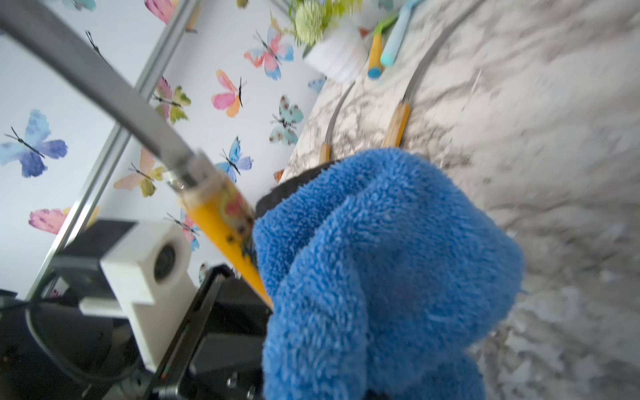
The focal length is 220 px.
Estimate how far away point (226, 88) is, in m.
0.65
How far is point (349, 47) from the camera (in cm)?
47.7
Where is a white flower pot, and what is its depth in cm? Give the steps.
Location: (338, 56)
Edge pixels: (323, 36), (359, 73)
Span in pixels = √((359 − 323)² + (73 − 36)²) = 52 px
Physical span ≈ 11.2 cm
Depth = focal length × physical span / span in pixels = 220 × 11.2 / 52 = 47.4 cm
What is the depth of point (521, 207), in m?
0.17
